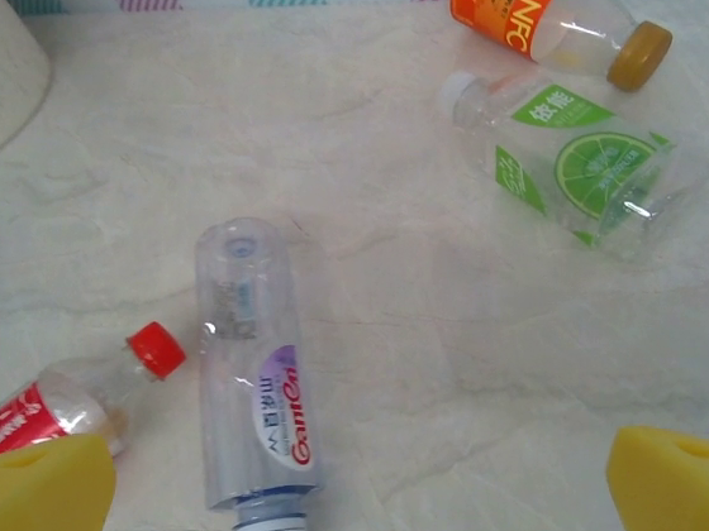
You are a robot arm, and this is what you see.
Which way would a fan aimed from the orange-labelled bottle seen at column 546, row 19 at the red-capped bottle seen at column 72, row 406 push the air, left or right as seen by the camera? left
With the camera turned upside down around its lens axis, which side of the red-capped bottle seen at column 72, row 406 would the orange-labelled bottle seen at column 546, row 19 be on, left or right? left
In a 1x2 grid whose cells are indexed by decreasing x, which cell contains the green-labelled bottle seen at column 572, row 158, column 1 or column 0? column 0
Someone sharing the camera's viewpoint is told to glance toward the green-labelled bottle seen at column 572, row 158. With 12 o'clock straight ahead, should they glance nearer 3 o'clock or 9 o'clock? 3 o'clock
